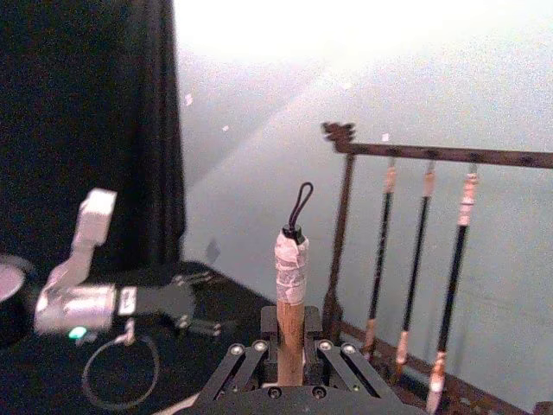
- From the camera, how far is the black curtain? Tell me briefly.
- Around 85.4 cm.
